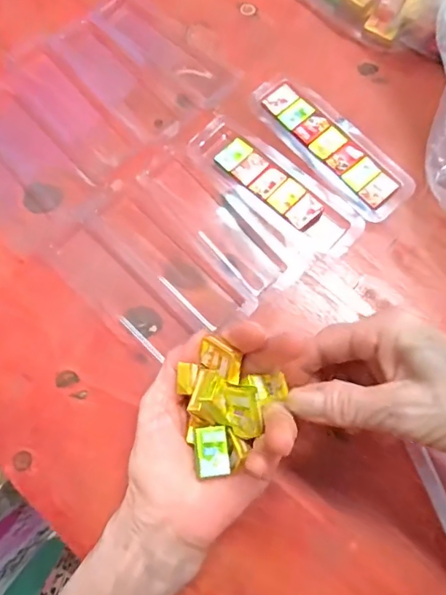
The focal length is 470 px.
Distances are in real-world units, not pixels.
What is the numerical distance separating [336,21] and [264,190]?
16.8 cm

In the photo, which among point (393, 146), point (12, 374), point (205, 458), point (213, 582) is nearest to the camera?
point (205, 458)

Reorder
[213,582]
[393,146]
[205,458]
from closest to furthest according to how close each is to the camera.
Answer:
[205,458] < [213,582] < [393,146]

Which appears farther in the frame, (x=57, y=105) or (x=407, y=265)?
(x=57, y=105)

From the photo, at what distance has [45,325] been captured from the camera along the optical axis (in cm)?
32.3

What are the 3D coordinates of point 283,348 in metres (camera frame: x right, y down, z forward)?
(0.030, 0.025, 0.230)

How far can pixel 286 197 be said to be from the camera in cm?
33.3

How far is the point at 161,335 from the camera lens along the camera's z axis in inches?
12.44

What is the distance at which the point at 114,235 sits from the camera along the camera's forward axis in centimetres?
33.8

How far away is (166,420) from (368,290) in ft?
0.54

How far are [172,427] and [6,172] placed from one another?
0.24 m

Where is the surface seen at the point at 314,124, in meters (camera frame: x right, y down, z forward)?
(0.068, -0.129, 0.348)

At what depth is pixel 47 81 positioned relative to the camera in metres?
0.38

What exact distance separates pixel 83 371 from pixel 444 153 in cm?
28.6

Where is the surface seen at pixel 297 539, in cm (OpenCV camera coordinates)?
(4.5, 14.6, 28.2)

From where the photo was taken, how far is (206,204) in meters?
0.34

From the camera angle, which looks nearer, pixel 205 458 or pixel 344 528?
pixel 205 458

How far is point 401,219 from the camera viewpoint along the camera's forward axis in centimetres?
33.0

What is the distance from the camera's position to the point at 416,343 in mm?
207

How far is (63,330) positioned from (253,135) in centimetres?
19.8

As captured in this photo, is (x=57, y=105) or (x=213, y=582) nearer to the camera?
(x=213, y=582)

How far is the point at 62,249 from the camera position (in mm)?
337

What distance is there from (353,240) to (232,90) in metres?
0.15
